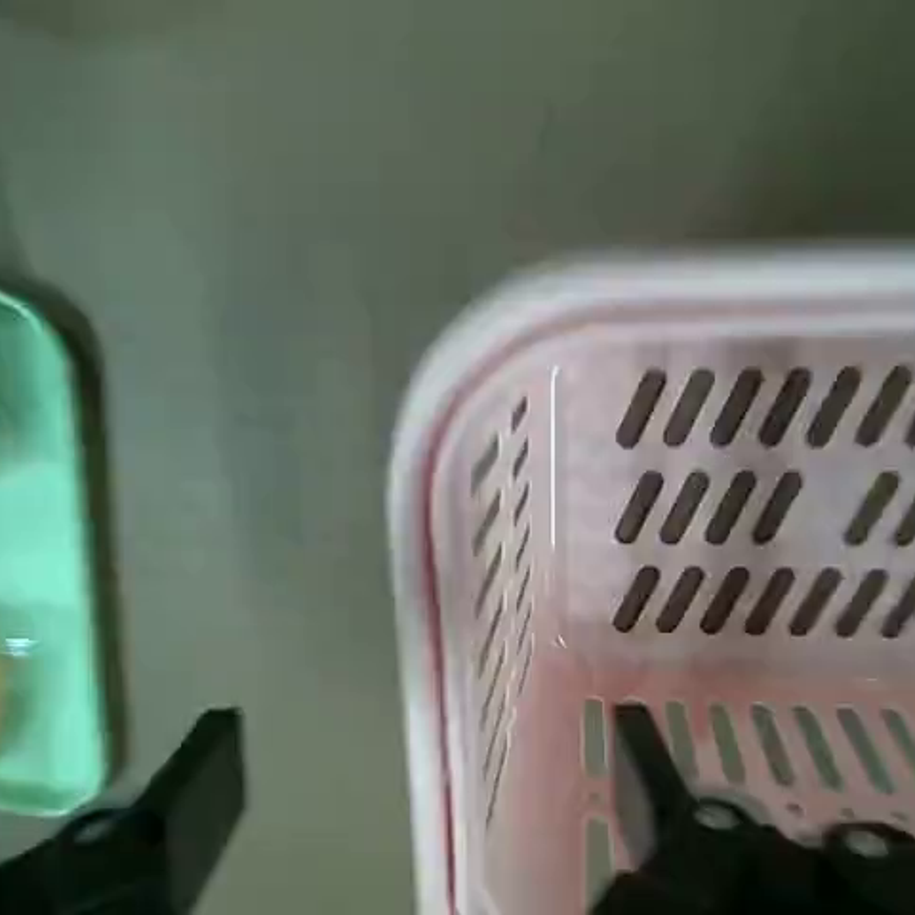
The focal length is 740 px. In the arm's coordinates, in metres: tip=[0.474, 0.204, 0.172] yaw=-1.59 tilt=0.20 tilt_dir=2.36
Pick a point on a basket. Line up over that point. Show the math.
Basket: at (752, 496)
Spot straight below the gripper: (443, 687)
Offset right in the image ≈ 0.098 m
Offset up in the image ≈ 0.003 m
Image right, in the arm's axes = (cos(yaw), sin(yaw)) = (cos(-1.59), sin(-1.59)) = (-0.019, -1.000)
Image up, in the arm's axes = (-sin(yaw), cos(yaw)) = (1.000, -0.019)
Move = offset right * image right + offset up * image up = 0.098 * (-0.019, -1.000) + 0.003 * (1.000, -0.019) = (0.001, -0.098) m
Goal = tip + move = (0.474, 0.204) + (0.001, -0.098) = (0.475, 0.106) m
Distance to move = sqrt(0.001^2 + (-0.098)^2) = 0.098 m
Lined up to begin with (within 0.02 m)? 0.098 >= 0.02, so no
